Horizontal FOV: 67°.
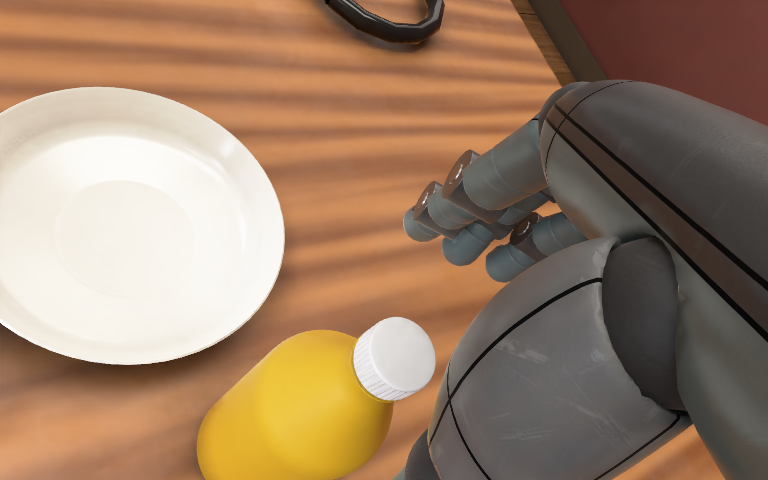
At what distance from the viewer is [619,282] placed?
8.5 cm

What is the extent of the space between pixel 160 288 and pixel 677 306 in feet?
1.343

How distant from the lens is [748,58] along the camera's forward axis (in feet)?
7.203

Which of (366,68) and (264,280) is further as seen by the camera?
(366,68)

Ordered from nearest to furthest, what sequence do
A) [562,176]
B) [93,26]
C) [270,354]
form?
[562,176] < [270,354] < [93,26]

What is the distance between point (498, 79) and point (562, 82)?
6.803 ft

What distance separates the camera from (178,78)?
1.756 ft

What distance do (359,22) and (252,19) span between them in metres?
0.124

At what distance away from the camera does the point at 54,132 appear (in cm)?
43.1

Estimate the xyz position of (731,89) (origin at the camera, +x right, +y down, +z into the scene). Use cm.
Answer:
(136.0, -58.9, 225.9)

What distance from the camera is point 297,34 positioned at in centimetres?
64.1

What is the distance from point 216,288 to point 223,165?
0.108 meters

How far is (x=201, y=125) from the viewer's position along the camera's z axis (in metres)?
0.476

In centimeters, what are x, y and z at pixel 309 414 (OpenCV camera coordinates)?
(-3.6, 8.3, 27.6)

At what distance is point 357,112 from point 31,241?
13.61 inches

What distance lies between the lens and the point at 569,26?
274.2cm

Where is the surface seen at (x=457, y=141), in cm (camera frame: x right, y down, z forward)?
(8.8, -11.8, 69.1)

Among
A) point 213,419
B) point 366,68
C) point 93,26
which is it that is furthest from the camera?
point 366,68

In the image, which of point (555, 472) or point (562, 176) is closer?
point (555, 472)

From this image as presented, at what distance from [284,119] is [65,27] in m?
0.203

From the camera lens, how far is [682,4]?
7.706ft

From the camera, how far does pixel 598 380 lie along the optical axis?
83 millimetres

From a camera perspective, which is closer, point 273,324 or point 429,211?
point 429,211
